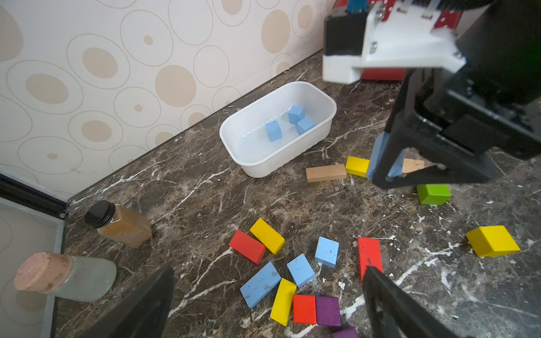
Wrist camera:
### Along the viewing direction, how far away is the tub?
approximately 374 millimeters

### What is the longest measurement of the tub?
approximately 254 millimeters

